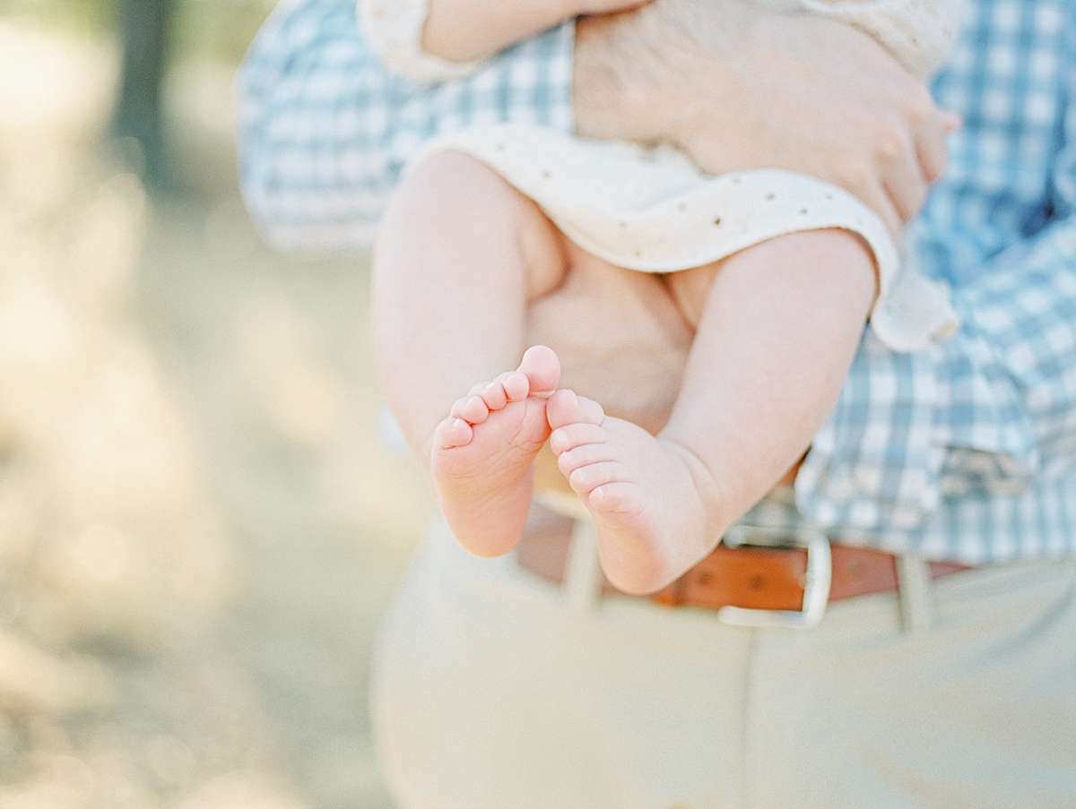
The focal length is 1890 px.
**how long is the belt loop at pixel (583, 567) actually, not in the image
Answer in inches. Return JSON.**
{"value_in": 2.1}

**For the log: distance between the brown leather belt at pixel (753, 577) and the belt loop at pixel (583, 567), in inches? Return JSON.**
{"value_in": 3.8}

**How far away from the viewer does the silver belt buckle sit, in inches? Return JSON.**
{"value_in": 39.3}

**More than 1.9 in wide: is that true of the brown leather belt? Return JSON.**
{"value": false}

